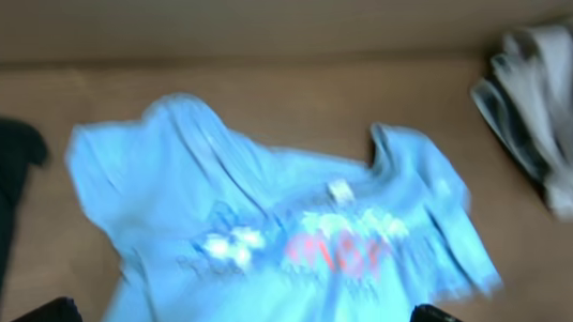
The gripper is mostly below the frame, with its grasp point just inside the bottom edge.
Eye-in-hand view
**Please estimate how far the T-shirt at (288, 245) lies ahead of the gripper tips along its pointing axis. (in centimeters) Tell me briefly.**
Approximately 30.8 cm.

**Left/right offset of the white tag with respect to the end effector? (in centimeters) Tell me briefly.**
Roughly 13.2 cm right.

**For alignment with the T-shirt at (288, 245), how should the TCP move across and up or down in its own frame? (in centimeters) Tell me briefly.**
The gripper should go 5.6 cm right and 18.8 cm down.

